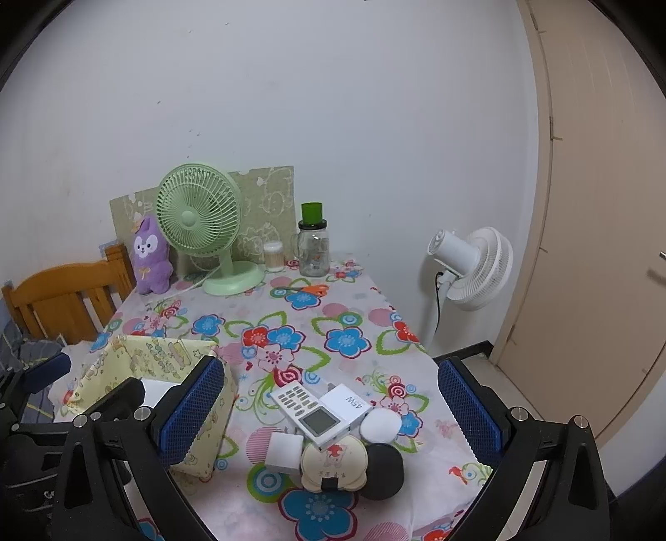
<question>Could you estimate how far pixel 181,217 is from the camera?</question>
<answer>17.7 inches</answer>
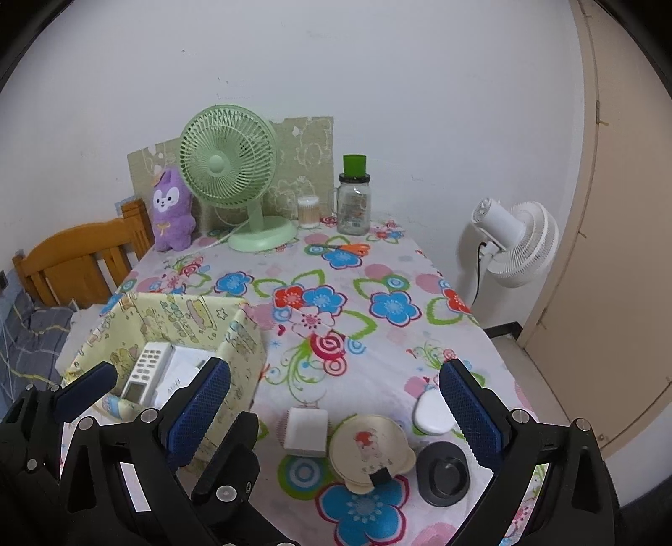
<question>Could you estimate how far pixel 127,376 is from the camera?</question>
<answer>9.7 inches</answer>
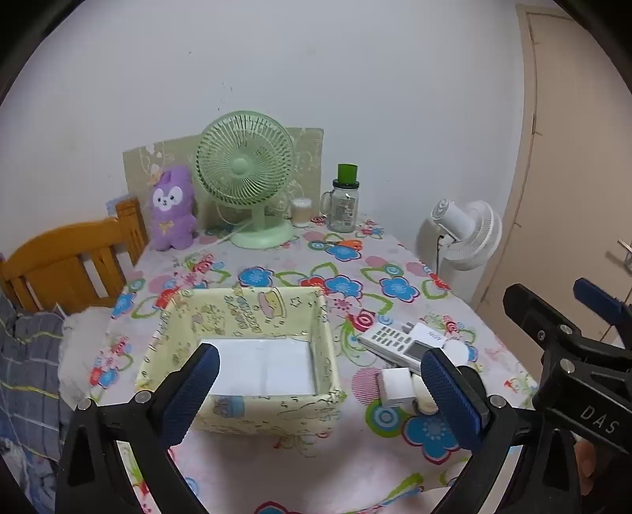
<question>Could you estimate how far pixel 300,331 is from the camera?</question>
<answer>13.2 inches</answer>
